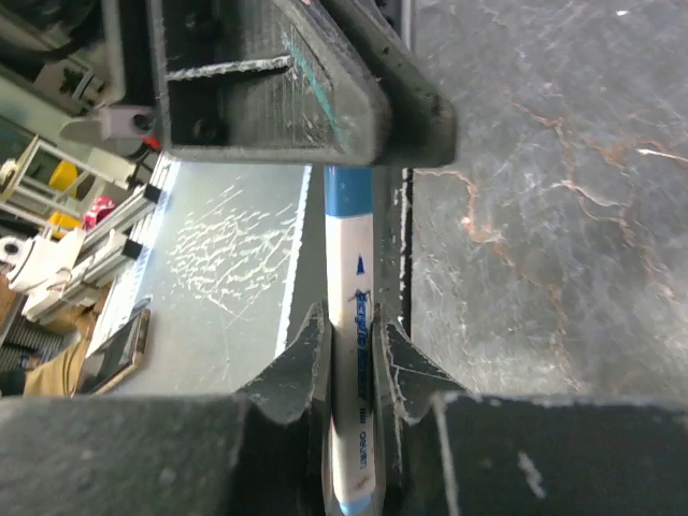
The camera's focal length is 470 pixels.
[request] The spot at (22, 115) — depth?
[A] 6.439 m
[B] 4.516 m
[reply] B
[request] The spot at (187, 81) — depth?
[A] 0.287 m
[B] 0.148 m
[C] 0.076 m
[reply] B
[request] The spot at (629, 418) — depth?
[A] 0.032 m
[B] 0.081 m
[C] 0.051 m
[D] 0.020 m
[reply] A
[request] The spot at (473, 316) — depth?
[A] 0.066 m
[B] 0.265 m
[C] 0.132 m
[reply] B
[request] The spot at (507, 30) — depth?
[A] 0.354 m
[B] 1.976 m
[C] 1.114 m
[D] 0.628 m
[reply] A
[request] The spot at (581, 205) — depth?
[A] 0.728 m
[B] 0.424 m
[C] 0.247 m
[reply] C
